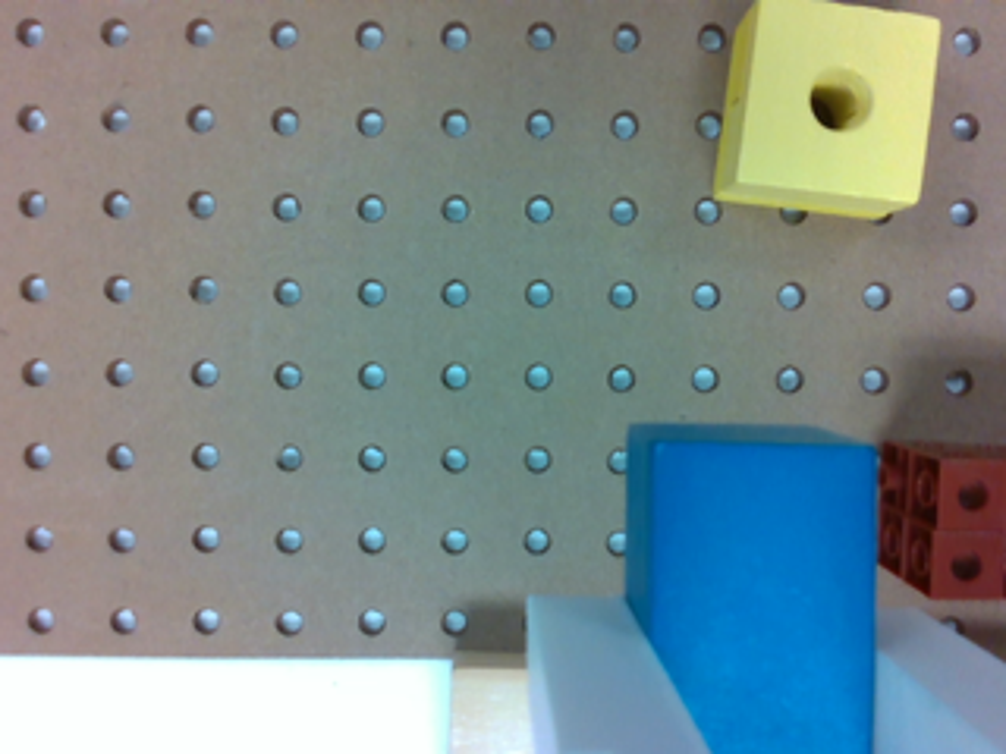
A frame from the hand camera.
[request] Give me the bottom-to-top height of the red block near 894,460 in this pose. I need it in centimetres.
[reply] It's 1.5cm tall.
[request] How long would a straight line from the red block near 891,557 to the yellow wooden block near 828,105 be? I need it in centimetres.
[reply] Somewhere around 13.3cm.
